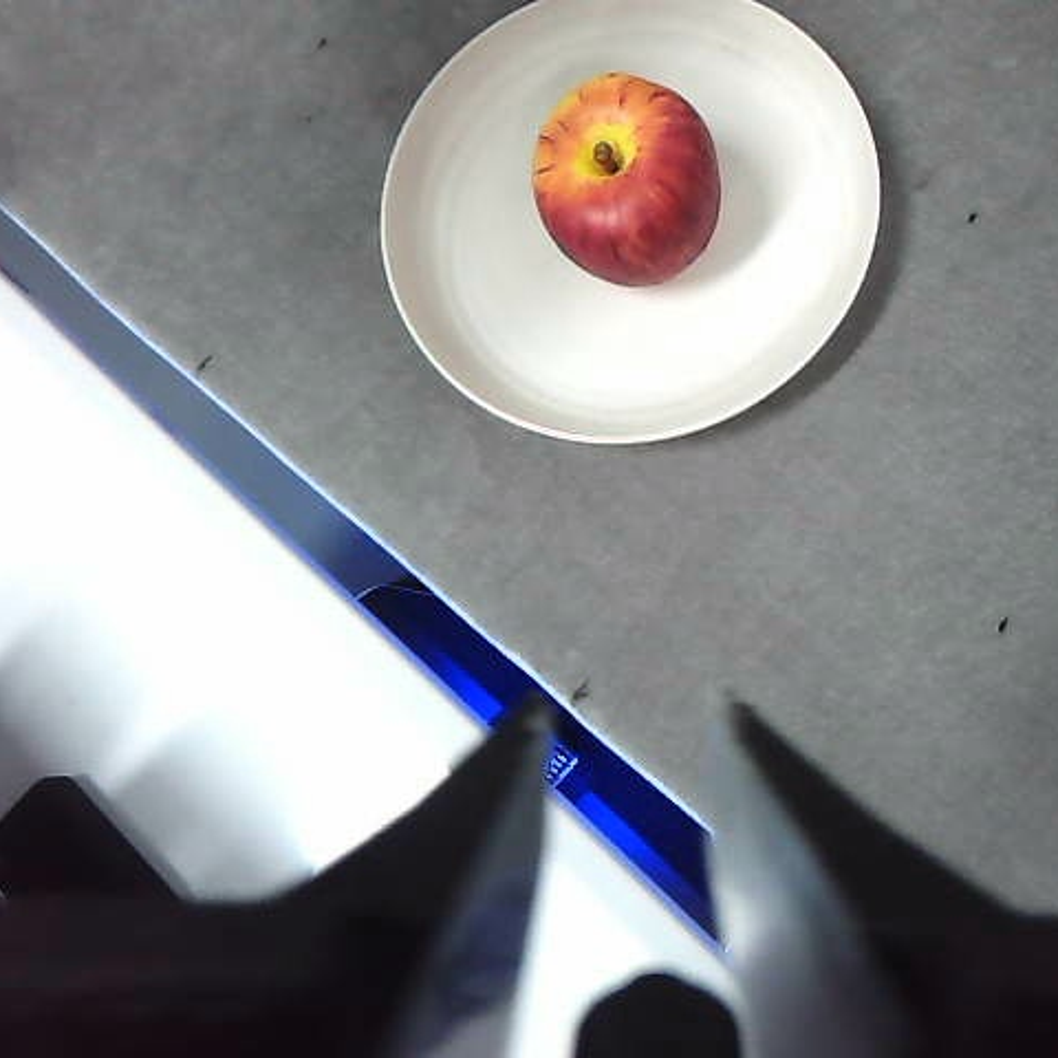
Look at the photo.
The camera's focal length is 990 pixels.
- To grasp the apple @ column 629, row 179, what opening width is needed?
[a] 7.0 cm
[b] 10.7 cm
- a
